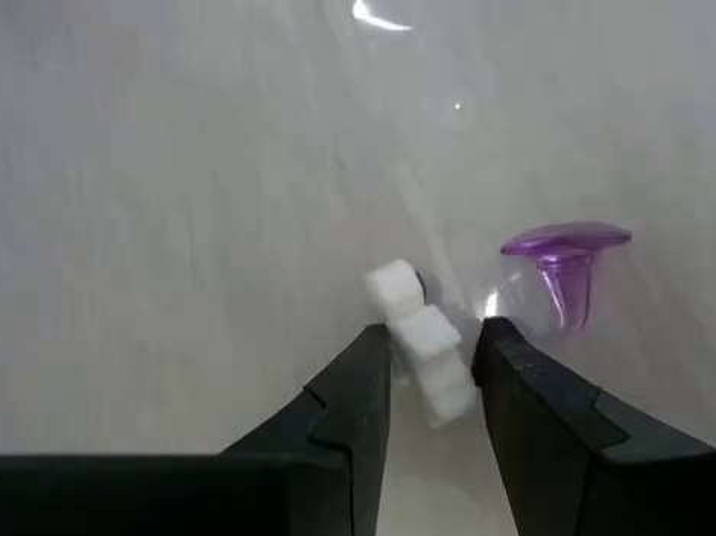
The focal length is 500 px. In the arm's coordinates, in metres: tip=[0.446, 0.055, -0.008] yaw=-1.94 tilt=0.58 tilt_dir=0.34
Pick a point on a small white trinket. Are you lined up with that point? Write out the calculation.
Small white trinket: pixel (426, 348)
Going straight down, the gripper lands at: (449, 354)
Offset right in the picture ≈ 0.000 m
Offset up in the picture ≈ 0.002 m
Picture right, in the arm's axes = (cos(yaw), sin(yaw)) = (cos(-1.94), sin(-1.94)) = (-0.361, -0.933)
Picture up, in the arm's axes = (-sin(yaw), cos(yaw)) = (0.933, -0.361)
Move = offset right × picture right + offset up × picture up = 0.000 × (-0.361, -0.933) + 0.002 × (0.933, -0.361) = (0.002, -0.001) m
New position = tip + move = (0.446, 0.055) + (0.002, -0.001) = (0.448, 0.054) m
Length of the move = √(0.002² + (-0.001)²) = 0.002 m
Lined up (within 0.02 m)? 0.002 < 0.02, so yes
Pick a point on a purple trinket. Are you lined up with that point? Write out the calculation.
Purple trinket: pixel (567, 261)
Going straight down, the gripper lands at: (449, 354)
Offset right in the picture ≈ 0.026 m
Offset up in the picture ≈ 0.019 m
Picture right, in the arm's axes = (cos(yaw), sin(yaw)) = (cos(-1.94), sin(-1.94)) = (-0.361, -0.933)
Picture up, in the arm's axes = (-sin(yaw), cos(yaw)) = (0.933, -0.361)
Move = offset right × picture right + offset up × picture up = 0.026 × (-0.361, -0.933) + 0.019 × (0.933, -0.361) = (0.008, -0.031) m
New position = tip + move = (0.446, 0.055) + (0.008, -0.031) = (0.454, 0.024) m
Length of the move = √(0.008² + (-0.031)²) = 0.032 m
Lined up (within 0.02 m)? 0.032 ≥ 0.02, so no
